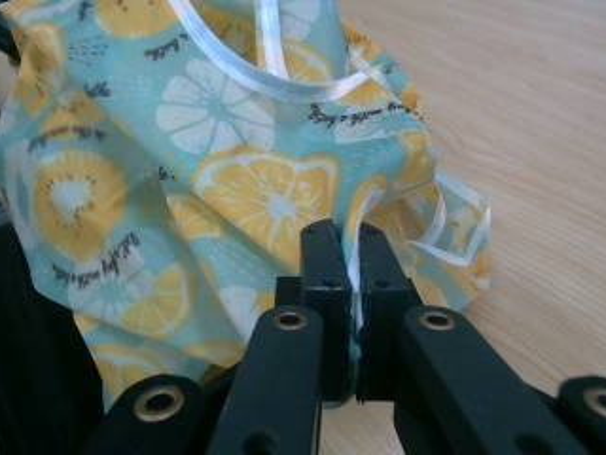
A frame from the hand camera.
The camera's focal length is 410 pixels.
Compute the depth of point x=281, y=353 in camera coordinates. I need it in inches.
2.4 inches.

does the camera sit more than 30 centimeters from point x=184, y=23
No.

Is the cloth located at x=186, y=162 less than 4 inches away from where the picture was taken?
No.

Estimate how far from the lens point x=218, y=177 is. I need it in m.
0.130 meters.

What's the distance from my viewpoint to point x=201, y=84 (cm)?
14.4 centimeters.

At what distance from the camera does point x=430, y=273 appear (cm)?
17.5 centimeters.

